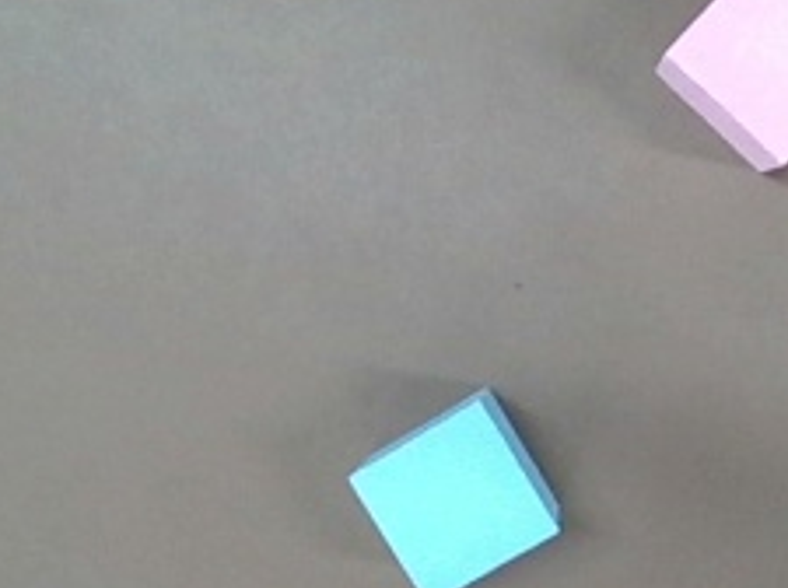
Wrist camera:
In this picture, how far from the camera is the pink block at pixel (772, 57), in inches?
19.4 in from the camera.

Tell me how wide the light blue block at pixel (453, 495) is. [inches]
2.6 in, roughly.

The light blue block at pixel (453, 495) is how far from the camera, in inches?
I'd say 20.7 in.

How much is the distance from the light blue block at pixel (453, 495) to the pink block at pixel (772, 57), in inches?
Estimated: 7.9 in.

